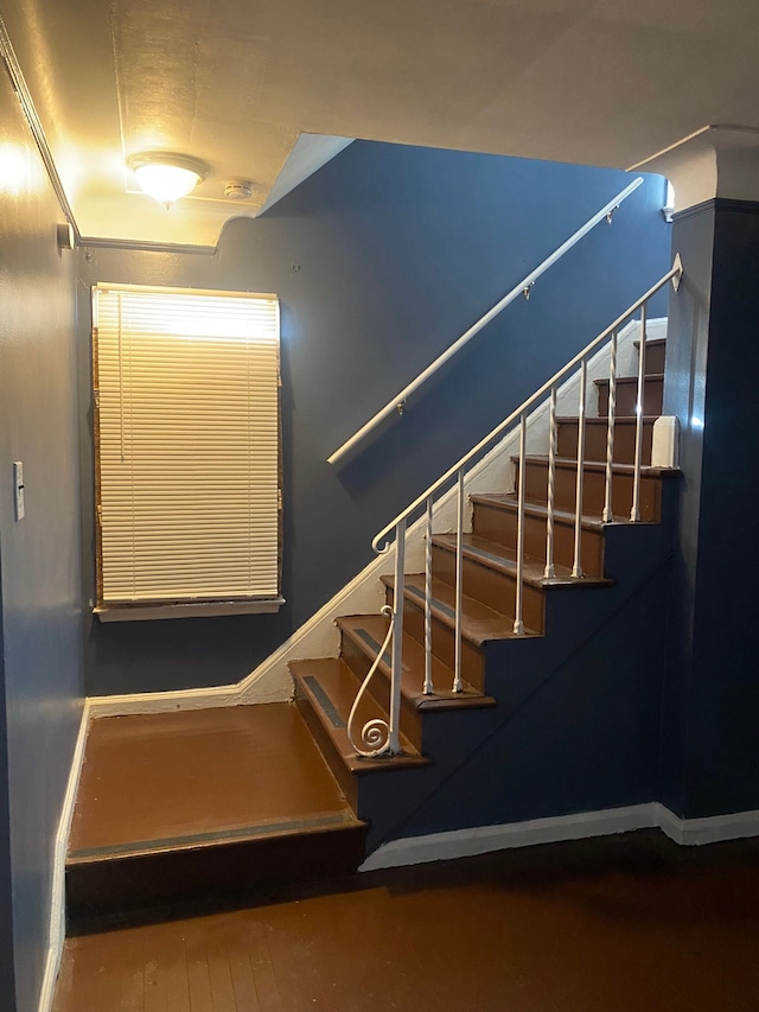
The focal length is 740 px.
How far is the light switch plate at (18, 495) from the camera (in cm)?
159.9
